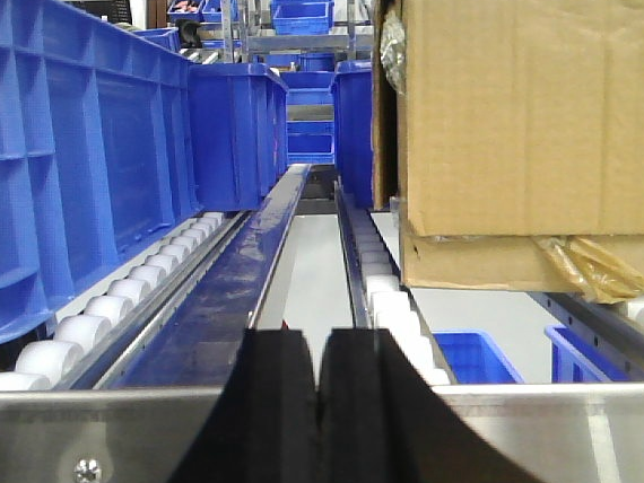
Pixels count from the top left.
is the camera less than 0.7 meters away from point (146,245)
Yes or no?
Yes
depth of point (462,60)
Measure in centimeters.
30.6 centimeters
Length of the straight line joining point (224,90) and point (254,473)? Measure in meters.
0.589 meters
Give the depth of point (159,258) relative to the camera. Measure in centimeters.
42.6 centimeters
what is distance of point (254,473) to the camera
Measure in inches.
2.8 inches
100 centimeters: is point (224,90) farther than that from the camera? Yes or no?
No
